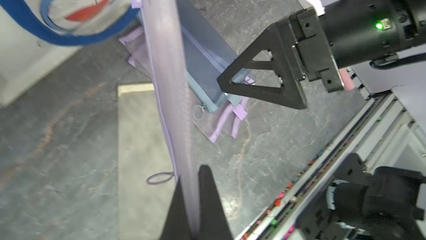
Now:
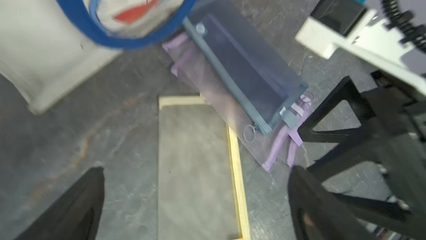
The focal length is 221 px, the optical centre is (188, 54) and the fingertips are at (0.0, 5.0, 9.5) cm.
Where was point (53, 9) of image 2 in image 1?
[4, 16]
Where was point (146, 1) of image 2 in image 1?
[96, 2]
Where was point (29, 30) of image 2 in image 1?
out of view
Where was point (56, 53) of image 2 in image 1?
[14, 52]
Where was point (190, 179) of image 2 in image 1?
[146, 154]
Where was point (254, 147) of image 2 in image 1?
[202, 124]
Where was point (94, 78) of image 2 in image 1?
[55, 71]
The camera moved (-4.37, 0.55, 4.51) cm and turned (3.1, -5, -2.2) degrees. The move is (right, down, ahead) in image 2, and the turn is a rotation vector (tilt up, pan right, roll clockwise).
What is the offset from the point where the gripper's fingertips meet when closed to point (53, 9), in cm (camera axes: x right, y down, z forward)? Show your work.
In image 1: (4, 16)
Lens distortion: small
With the camera's turn undone = (4, 16) rotated by (-3.1, 5, 2.2) degrees = (37, 24)
Shift in x = 37 − 53 = -16 px
Pixels from centre = 37 − 188 = -151 px
Depth = (focal length × move right − pixels from centre × move ahead) / shift = (221 × (-4.37) − (-151) × 4.51) / (-16) = (-965.77 − (-681.01)) / (-16) = -284.76 / (-16) = 17.8 cm
Right of the camera ≈ -10.9 cm
Down from the camera ≈ -3.4 cm
Offset = (right, down, depth) − fingertips = (-10.9, -3.4, 17.8) − (0.0, 5.0, 9.5) = (-10.9, -8.4, 8.3) cm
Between the fingers? no
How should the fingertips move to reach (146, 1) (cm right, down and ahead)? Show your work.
In image 1: (96, 2)
Lens distortion: small, but non-square pixels can throw off triangulation
Depth ≈ 24.5 cm
Right of the camera ≈ -4.6 cm
Down from the camera ≈ -5.6 cm
Offset = (right, down, depth) − fingertips = (-4.6, -5.6, 24.5) − (0.0, 5.0, 9.5) = (-4.6, -10.6, 15.0) cm
Between the fingers? no
